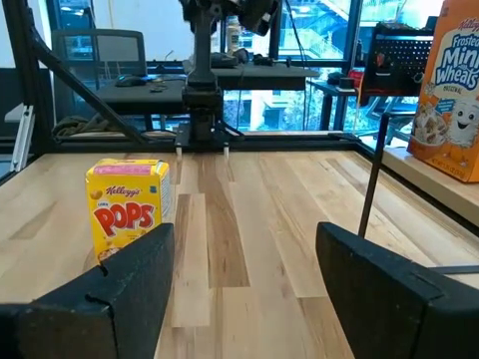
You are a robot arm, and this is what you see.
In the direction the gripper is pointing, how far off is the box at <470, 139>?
Close to 120mm.

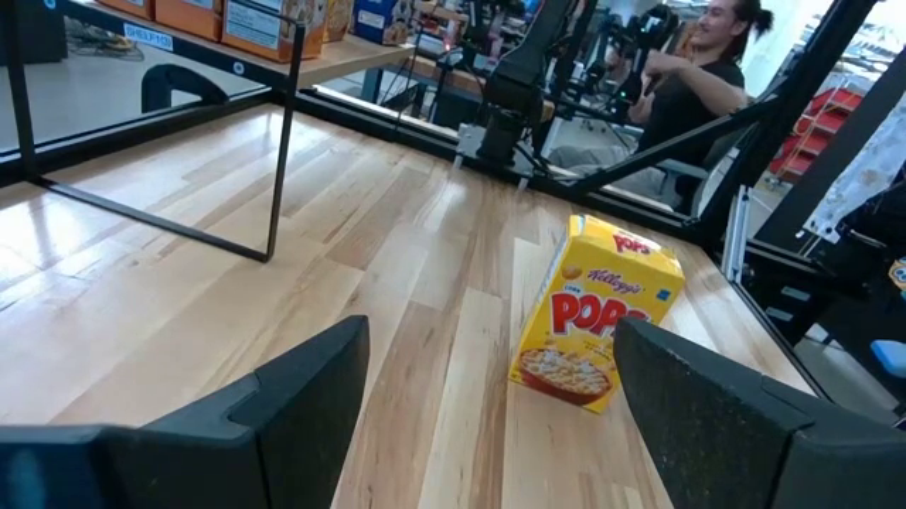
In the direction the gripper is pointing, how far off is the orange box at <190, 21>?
Close to 240mm.

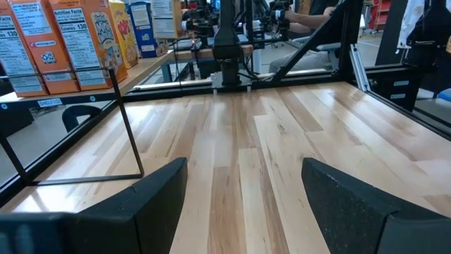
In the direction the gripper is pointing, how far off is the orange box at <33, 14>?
Close to 212mm.

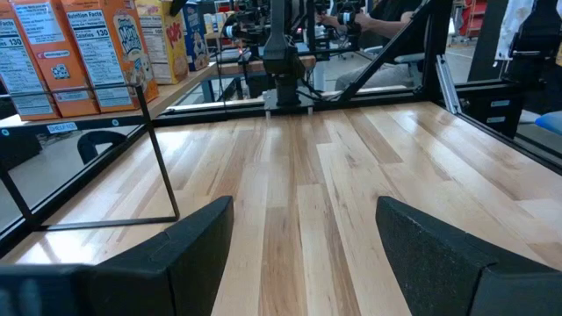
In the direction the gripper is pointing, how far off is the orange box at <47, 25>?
Close to 213mm.

